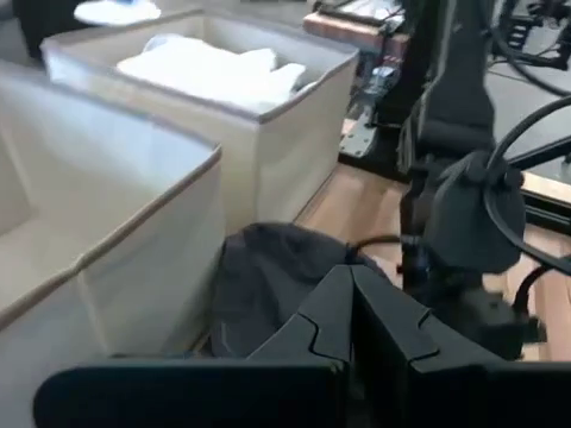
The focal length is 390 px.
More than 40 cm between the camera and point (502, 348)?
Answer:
No
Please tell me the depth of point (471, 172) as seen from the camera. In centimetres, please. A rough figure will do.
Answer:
24
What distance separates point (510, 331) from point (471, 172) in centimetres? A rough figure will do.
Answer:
12
